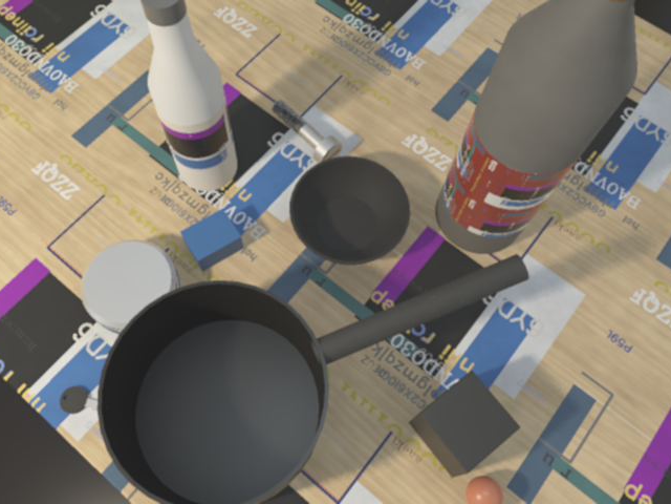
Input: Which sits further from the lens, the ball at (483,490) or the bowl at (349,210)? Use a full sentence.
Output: Ranking the bowl at (349,210) and the ball at (483,490) by depth, the farther comes out as the bowl.
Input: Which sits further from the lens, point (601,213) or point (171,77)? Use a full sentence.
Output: Ranking point (171,77) and point (601,213) by depth, the farther comes out as point (601,213).
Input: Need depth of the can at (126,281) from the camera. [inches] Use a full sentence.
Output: The distance from the camera to the can at (126,281) is 21.6 inches.
